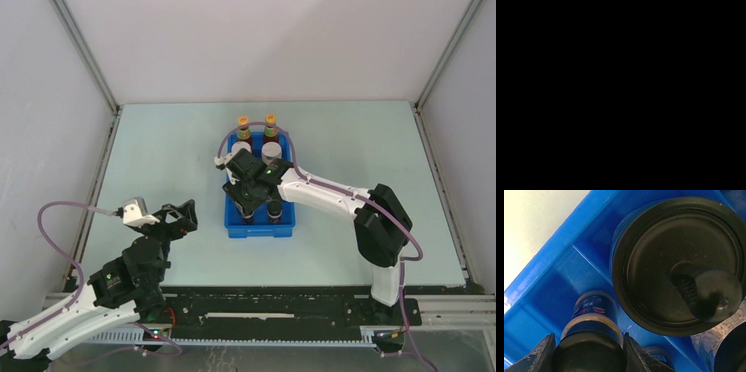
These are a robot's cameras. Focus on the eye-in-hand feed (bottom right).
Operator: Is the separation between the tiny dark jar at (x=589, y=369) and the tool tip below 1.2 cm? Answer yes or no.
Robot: No.
